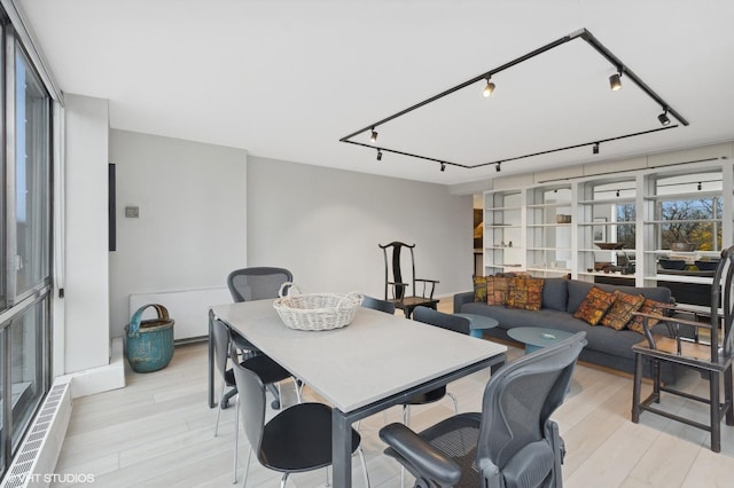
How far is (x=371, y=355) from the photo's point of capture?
1.44 metres

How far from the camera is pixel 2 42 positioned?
167 cm

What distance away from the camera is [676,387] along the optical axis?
282 cm

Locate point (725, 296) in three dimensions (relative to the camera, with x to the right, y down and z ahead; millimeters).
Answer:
(2067, 301, 1939)

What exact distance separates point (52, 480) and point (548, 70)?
378 centimetres

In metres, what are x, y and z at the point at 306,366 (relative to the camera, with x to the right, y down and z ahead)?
(-0.24, 0.48, 1.31)

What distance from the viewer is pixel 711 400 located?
203cm

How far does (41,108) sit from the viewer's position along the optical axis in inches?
97.9

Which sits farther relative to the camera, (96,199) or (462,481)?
(96,199)

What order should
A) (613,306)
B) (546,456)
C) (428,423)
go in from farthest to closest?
1. (613,306)
2. (428,423)
3. (546,456)

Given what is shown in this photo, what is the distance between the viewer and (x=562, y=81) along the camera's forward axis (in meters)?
2.43

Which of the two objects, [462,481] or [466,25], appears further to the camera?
[466,25]

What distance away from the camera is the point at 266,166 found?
4.79 meters

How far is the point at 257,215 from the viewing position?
4.70m

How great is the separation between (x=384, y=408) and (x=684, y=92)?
130 inches

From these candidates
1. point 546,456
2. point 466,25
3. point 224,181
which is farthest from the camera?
point 224,181

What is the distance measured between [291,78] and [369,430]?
250cm

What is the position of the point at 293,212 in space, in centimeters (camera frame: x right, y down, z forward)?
(-111, -47, 504)

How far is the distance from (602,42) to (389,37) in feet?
4.04

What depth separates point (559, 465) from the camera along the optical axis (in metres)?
1.10

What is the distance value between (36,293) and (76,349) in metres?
0.78

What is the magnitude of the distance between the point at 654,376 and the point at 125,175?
5289 millimetres

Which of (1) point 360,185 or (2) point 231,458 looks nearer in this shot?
(2) point 231,458
